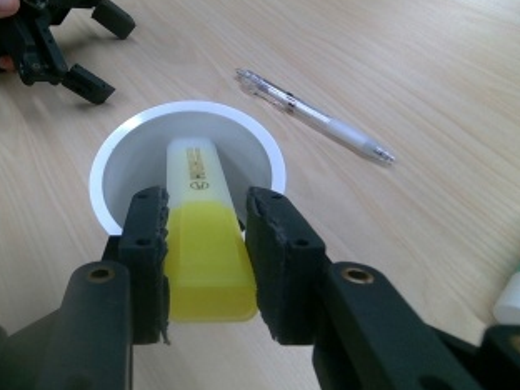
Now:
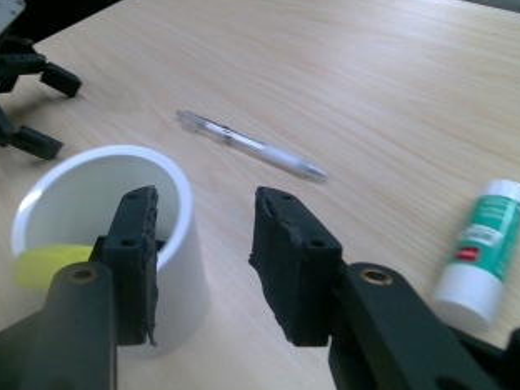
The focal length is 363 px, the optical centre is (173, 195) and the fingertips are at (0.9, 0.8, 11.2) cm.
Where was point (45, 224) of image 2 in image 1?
[116, 178]
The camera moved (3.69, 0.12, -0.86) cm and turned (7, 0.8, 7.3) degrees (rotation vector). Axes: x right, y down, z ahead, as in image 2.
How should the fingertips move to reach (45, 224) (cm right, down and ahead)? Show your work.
In image 1: (116, 178)
Lens distortion: small
Corrected for the turn = (116, 178) rotated by (-7, -0.8, -7.3) degrees = (112, 230)
Shift in x = 112 - 45 = 67 px
Pixels from centre = 112 - 173 = -61 px
Depth = (focal length · move right - pixels from centre · move ahead) / shift = (363 · 3.69 - (-61) · (-0.86)) / 67 = (1339.47 - 52.46) / 67 = 1287.01 / 67 = 19.2 cm
Right of the camera = (x - centre x) · depth / focal length = (45 - 173) · 19.2 / 363 = -6.8 cm
Down from the camera = (y - centre y) · depth / focal length = (224 - 195) · 19.2 / 363 = 1.5 cm
Offset = (right, down, depth) - fingertips = (-6.8, 1.5, 19.2) - (0.9, 0.8, 11.2) = (-7.7, 0.7, 8.0) cm
Would closing now pinch that exact spot? no
